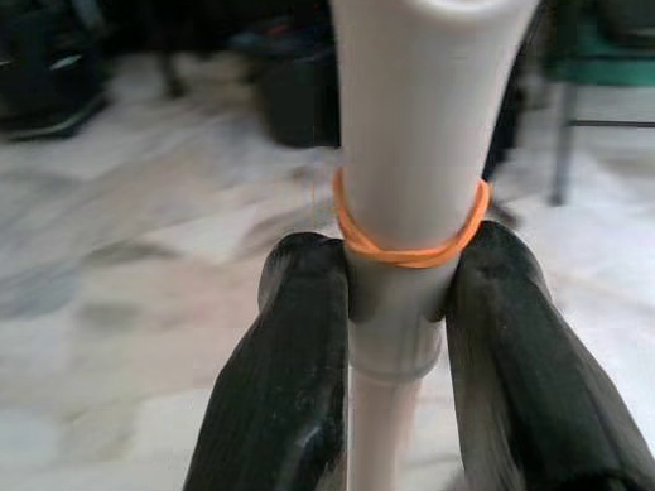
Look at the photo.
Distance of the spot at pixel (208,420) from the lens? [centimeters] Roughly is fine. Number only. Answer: 6
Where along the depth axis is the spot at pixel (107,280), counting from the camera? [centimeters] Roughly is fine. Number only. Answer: 113
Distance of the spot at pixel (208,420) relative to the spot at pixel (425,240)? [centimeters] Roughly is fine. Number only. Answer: 4
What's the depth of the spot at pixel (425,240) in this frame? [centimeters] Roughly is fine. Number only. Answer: 7
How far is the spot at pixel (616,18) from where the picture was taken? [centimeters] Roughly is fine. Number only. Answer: 90
